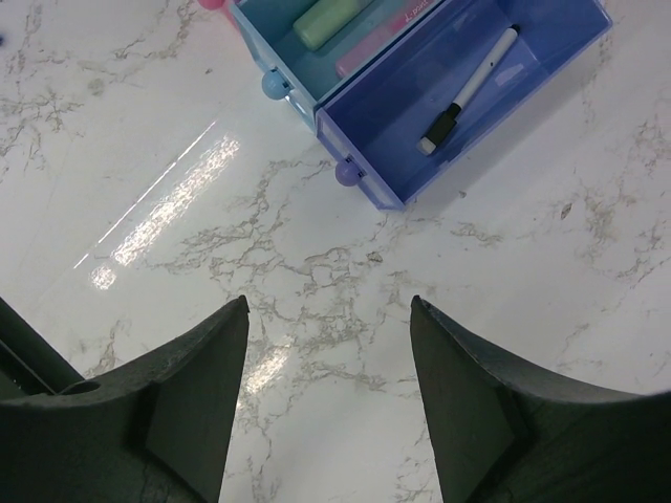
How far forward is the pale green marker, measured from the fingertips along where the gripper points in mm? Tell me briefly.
227 millimeters forward.
